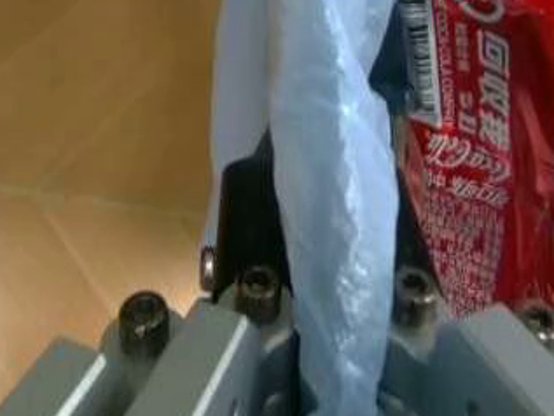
| the point at 102,65 camera range | 85 cm. |
| the point at 163,156 observed depth | 87 cm. |
| camera-to-point at 103,44 distance | 86 cm. |
| depth to the point at 173,49 | 90 cm. |
| distance from the point at 103,44 to the point at 163,156 | 16 cm. |
| the point at 49,261 z-depth | 78 cm. |
